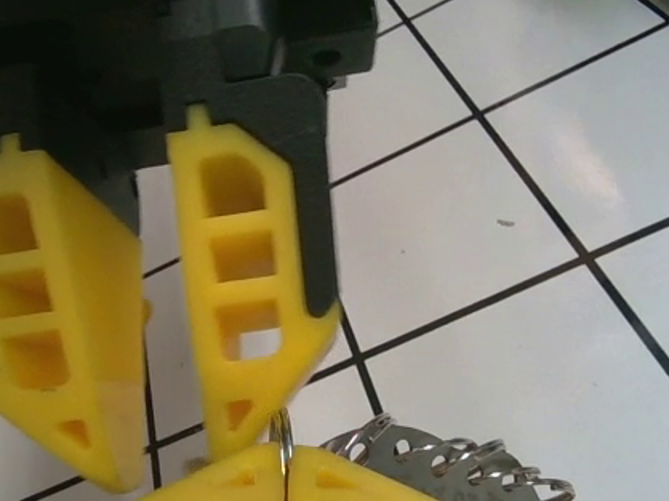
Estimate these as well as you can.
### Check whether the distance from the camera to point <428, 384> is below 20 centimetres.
no

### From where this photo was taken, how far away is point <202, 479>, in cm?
7.9 centimetres, roughly.

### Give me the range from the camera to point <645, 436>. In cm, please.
21.7 centimetres.

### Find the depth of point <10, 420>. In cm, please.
Around 10.5 centimetres.

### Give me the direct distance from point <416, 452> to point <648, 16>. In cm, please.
About 28.7 centimetres apart.

